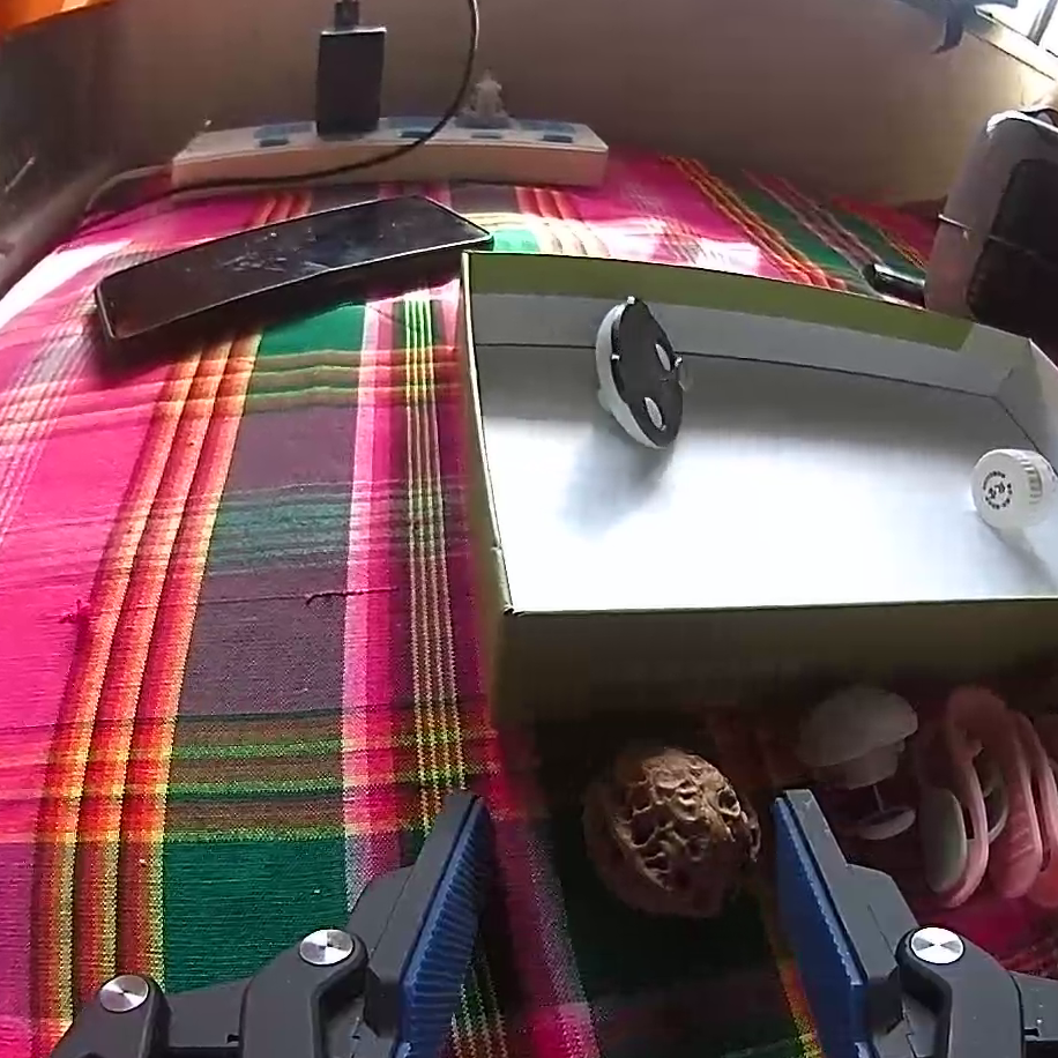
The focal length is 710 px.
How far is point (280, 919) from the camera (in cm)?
10.8
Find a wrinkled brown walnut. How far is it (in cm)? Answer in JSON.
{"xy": [669, 832], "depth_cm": 11.1}
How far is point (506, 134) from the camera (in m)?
0.342
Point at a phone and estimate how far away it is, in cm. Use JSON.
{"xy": [293, 265], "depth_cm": 22.5}
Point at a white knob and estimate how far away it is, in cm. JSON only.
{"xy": [859, 739], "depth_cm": 13.3}
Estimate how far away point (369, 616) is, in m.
0.151
